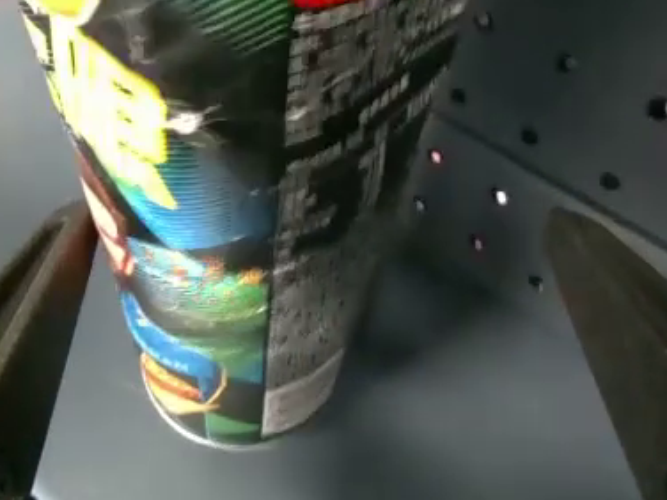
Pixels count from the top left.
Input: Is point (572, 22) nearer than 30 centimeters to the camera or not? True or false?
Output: true
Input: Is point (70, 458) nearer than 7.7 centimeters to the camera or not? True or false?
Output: false
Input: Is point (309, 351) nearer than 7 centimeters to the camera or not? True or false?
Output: false
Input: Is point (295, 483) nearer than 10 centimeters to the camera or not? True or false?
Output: false
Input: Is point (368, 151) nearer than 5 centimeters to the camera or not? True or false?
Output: false
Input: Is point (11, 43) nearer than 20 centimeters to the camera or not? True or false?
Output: false
